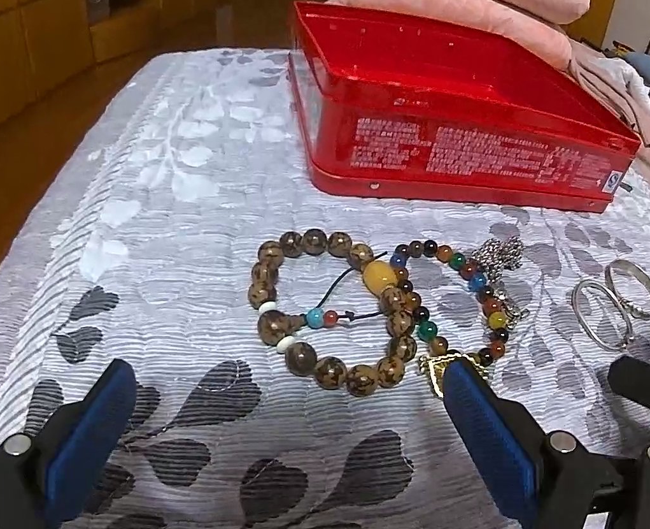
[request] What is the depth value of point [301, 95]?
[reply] 251 mm.
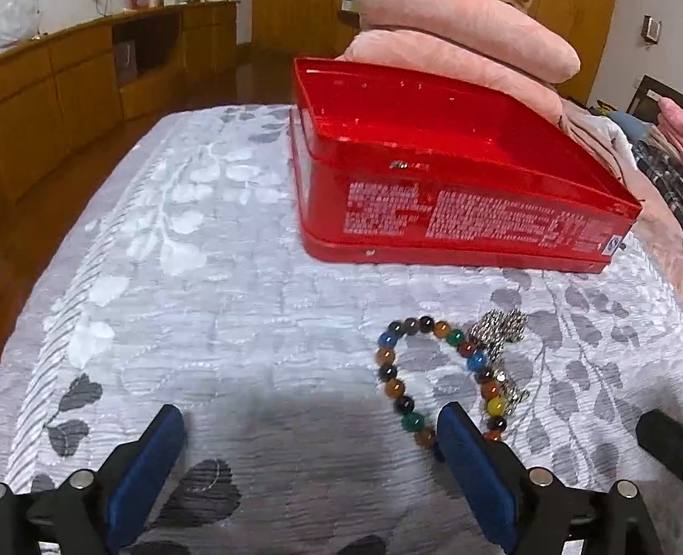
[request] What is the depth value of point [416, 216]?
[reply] 165 mm.
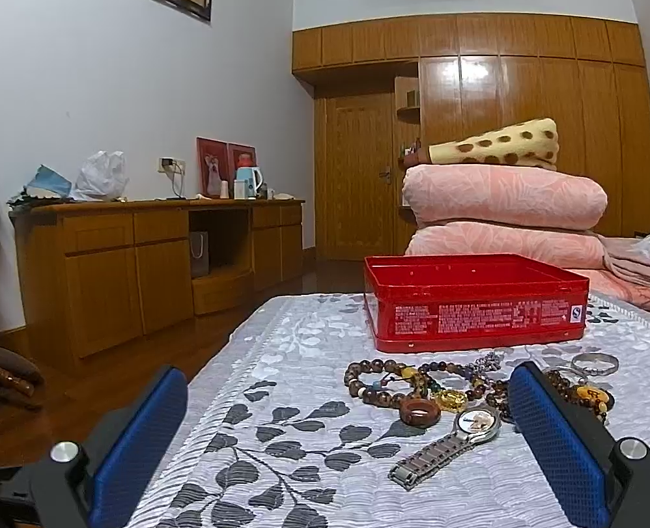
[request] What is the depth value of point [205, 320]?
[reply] 2040 mm.
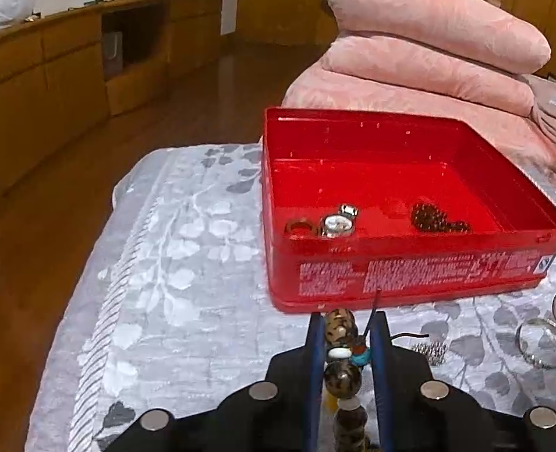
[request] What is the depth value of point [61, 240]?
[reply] 1024 mm.
